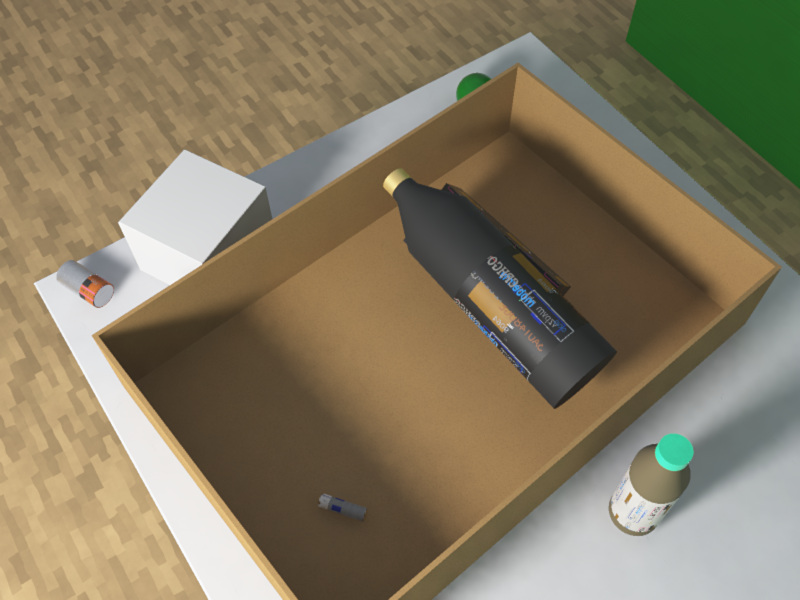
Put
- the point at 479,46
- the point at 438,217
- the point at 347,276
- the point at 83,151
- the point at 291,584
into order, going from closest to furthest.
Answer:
the point at 291,584 < the point at 438,217 < the point at 347,276 < the point at 83,151 < the point at 479,46

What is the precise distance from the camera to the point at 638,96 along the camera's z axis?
6.812ft

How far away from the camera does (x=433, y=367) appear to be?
1004 mm

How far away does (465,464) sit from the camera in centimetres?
94.3

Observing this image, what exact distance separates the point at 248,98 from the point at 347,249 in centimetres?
111.4

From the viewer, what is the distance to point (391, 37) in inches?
86.14

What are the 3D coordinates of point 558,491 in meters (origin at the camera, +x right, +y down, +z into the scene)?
(0.167, 0.202, 0.930)

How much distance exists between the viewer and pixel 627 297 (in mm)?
1051

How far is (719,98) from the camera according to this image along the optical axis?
6.536 ft

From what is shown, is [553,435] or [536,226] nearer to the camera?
[553,435]

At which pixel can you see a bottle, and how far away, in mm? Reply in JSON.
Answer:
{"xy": [651, 485], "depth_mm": 801}

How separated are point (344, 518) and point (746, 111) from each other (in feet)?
4.799

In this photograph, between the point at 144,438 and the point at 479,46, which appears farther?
the point at 479,46

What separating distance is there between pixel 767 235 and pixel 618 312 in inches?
38.75

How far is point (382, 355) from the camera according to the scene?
101.3cm

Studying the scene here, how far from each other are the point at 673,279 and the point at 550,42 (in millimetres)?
1267

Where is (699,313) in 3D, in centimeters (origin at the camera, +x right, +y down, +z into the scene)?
(35.2, 1.6, 103.9)

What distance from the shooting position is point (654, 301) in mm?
1048
